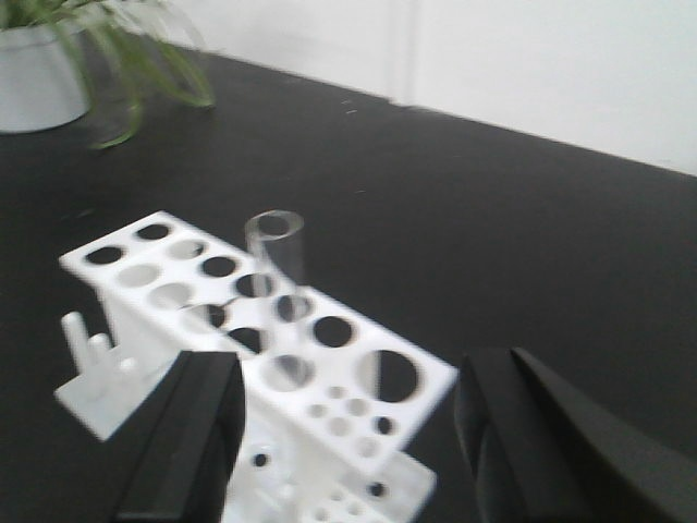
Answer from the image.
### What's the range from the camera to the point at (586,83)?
Maybe 65.6 cm.

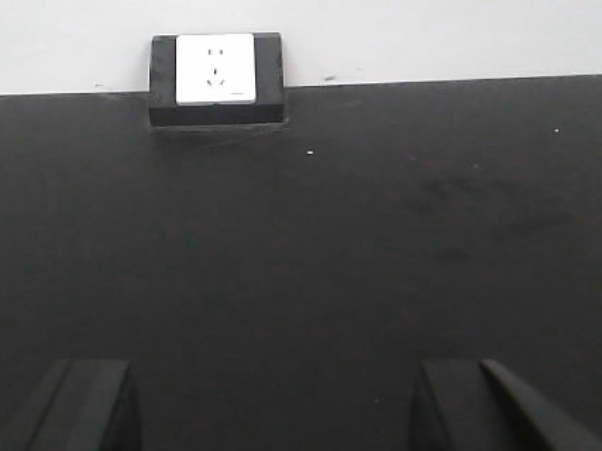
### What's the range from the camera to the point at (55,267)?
Maybe 56.6 cm.

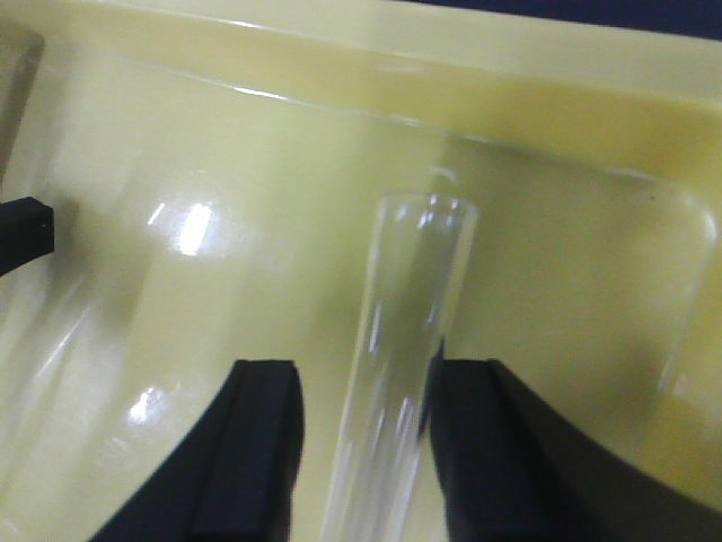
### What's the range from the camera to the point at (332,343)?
Maybe 18.0 cm.

